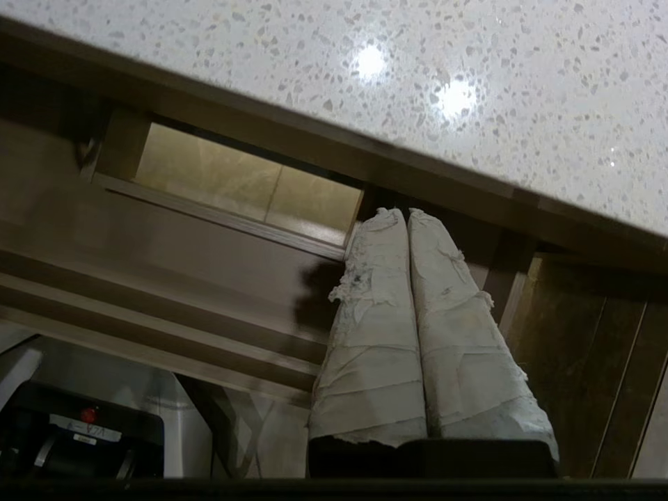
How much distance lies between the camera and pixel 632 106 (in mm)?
215

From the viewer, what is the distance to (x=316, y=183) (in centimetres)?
81.2

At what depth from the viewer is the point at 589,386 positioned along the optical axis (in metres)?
0.601

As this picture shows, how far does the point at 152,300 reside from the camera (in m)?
0.778

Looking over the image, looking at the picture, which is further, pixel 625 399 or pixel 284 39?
pixel 625 399

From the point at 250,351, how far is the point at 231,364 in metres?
0.059

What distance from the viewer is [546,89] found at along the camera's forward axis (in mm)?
212

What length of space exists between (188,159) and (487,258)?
56.3 cm

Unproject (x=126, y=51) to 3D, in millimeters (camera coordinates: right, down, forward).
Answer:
(-93, -90, 207)

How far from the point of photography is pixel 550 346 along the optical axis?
731 millimetres

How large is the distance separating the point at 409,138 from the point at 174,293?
2.233 ft

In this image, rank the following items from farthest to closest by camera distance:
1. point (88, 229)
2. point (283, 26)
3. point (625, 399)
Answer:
1. point (88, 229)
2. point (625, 399)
3. point (283, 26)

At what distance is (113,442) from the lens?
0.833m

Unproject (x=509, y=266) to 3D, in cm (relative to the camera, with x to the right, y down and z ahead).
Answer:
(28.6, 2.5, 70.6)

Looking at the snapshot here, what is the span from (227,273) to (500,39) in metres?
0.661

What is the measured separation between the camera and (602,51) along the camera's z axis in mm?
212

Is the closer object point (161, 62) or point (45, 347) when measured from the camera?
point (161, 62)
